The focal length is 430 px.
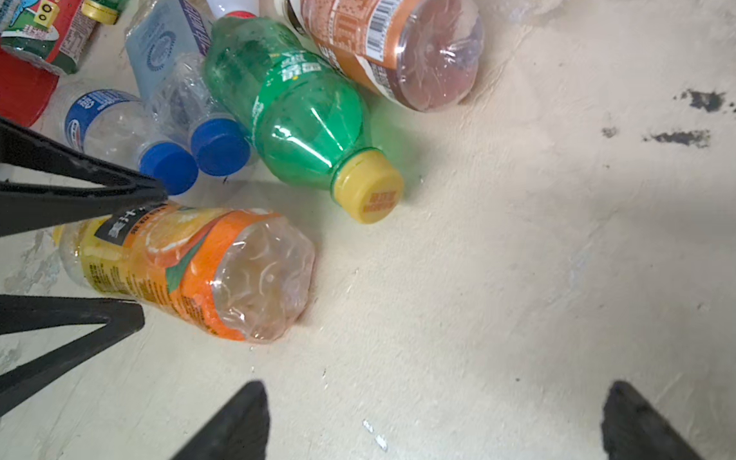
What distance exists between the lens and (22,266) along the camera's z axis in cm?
47.3

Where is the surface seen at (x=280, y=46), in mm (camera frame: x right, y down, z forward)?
(-46, -93, 234)

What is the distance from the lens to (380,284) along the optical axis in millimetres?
232

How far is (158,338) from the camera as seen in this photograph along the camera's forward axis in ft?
1.077

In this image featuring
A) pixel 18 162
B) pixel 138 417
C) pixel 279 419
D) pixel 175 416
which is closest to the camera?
pixel 18 162

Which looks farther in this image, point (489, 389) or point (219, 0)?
point (219, 0)

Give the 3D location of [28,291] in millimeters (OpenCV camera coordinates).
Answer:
(-298, 46, 454)

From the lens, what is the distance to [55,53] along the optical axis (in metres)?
0.498

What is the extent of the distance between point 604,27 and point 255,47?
0.183 m

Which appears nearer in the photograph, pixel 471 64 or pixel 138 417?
pixel 471 64

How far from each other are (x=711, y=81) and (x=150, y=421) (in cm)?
35.6

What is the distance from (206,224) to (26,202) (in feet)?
0.234

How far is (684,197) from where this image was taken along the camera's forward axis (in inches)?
6.15

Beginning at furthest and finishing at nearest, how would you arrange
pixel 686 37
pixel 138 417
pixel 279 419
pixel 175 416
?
pixel 138 417
pixel 175 416
pixel 279 419
pixel 686 37

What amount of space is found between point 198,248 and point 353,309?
80 millimetres

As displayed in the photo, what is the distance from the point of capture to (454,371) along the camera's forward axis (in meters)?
0.200

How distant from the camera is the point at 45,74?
0.541m

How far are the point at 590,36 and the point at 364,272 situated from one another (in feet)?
0.530

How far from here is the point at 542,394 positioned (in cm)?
17.6

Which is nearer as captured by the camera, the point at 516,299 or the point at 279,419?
the point at 516,299

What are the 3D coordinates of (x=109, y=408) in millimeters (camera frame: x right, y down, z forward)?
(-169, 108, 341)

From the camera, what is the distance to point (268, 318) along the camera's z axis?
0.777 feet

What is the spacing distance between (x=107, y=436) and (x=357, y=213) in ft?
0.806
